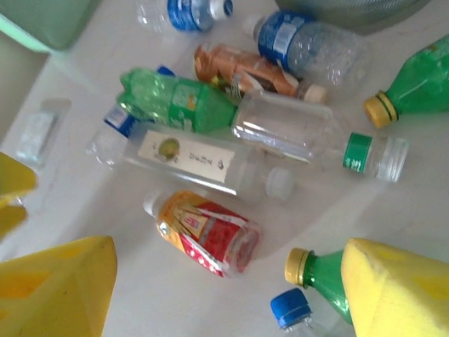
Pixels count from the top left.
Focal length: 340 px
**Placing a thin print of this photo face up on a lightbox and looking down, which side would the green yellow-capped bottle @ (315,271) appear on: left or right?
[a] right
[b] left**
a

**Is a rightward sweep from the image centre the one that risks meeting the green yellow-capped bottle @ (315,271)?
[a] yes
[b] no**
a

**If the camera turned toward the blue-capped bottle @ (294,308) and badly overshot, from which edge of the view would the blue-capped bottle @ (294,308) leave, left or right?
[a] left
[b] right**
a

